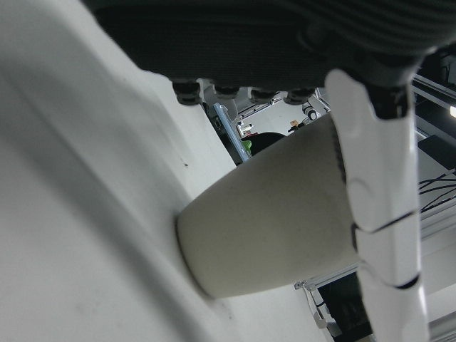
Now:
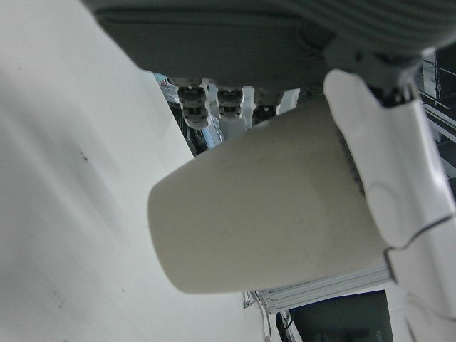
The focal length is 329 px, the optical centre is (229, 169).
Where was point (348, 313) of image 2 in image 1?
hidden
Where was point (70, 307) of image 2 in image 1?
[233, 316]
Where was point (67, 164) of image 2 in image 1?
[180, 172]
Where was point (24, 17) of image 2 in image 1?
hidden
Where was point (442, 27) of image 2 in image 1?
on the gripper
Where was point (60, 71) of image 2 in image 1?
[143, 77]
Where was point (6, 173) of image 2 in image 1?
[158, 190]
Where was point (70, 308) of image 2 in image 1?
[233, 317]
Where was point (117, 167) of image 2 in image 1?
[200, 169]
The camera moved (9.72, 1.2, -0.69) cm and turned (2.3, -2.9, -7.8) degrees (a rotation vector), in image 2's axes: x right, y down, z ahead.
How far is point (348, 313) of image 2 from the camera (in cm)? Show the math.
Match in image 1: hidden, so can't triangulate
Depth by eye ≈ 117.7 cm
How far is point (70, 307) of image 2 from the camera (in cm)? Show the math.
Match in image 1: (233, 316)
Lens distortion: small
Corrected for the turn = (233, 316) rotated by (-2.3, 2.9, 7.8) degrees = (229, 332)
Disparity in x = 229 - 70 = 159 px
Pixels from centre = 229 - 229 = 0 px
Depth = (focal length · move right - pixels from centre · move ahead) / disparity = (329 · 9.72 - 0 · (-0.69)) / 159 = (3197.88 - 0) / 159 = 3197.88 / 159 = 20.1 cm
